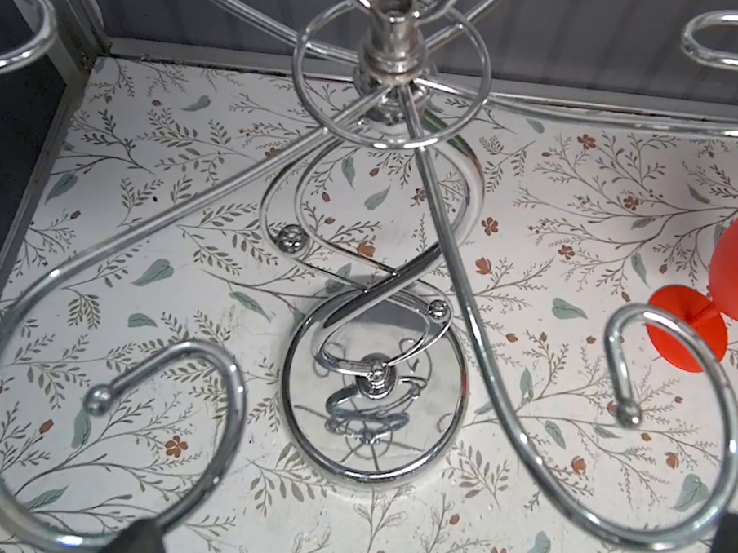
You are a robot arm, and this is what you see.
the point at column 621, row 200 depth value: 51.2 centimetres
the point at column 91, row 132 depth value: 53.4 centimetres
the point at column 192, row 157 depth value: 52.5 centimetres
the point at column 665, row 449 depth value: 42.5 centimetres
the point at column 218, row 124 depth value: 54.0 centimetres
